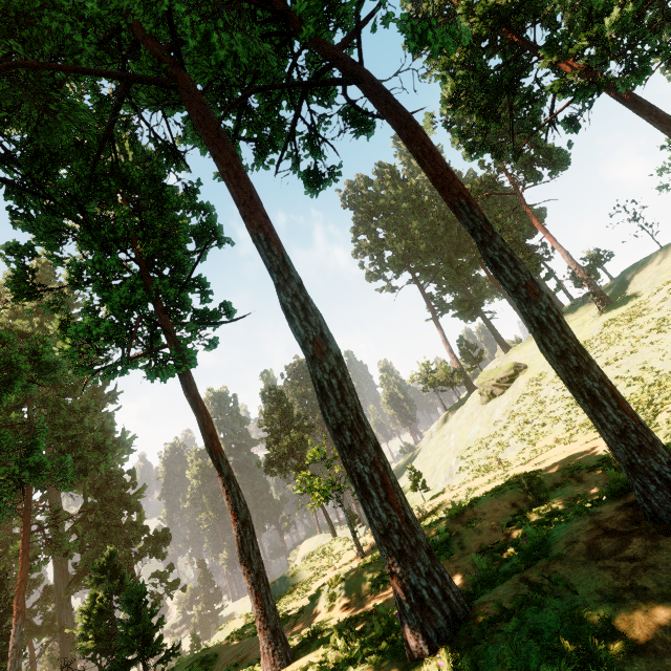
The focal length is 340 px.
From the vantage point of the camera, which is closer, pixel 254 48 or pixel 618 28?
pixel 254 48

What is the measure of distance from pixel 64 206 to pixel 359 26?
10.8 metres

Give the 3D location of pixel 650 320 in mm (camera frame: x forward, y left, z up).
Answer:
(24781, -23271, 1123)

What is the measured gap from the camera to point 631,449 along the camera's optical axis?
17.0 feet

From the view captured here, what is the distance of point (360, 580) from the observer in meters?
11.6

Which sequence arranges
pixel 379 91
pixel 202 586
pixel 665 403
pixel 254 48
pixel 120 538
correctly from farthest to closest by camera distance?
pixel 202 586 > pixel 120 538 > pixel 665 403 > pixel 379 91 > pixel 254 48

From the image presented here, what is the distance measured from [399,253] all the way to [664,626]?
5978 cm

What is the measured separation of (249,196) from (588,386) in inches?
297

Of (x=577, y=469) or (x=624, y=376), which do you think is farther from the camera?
(x=624, y=376)

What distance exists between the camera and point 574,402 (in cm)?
2517

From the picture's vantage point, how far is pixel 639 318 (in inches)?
1031

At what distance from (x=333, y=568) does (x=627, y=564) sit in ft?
73.6

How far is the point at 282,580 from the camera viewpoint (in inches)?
1073

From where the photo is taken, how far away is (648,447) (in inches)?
201

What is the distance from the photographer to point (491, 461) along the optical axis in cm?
2875

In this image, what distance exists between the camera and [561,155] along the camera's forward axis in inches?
1505

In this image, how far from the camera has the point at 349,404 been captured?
6.14m

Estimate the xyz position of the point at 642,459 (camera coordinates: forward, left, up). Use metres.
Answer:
(5.11, -4.67, -1.89)

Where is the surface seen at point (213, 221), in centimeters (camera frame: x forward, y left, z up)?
(1592, 580, 540)

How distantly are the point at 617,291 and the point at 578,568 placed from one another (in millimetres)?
45242

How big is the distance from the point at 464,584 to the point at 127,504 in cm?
4087

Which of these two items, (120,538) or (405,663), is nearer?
(405,663)

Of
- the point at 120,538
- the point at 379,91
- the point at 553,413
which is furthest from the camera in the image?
the point at 120,538
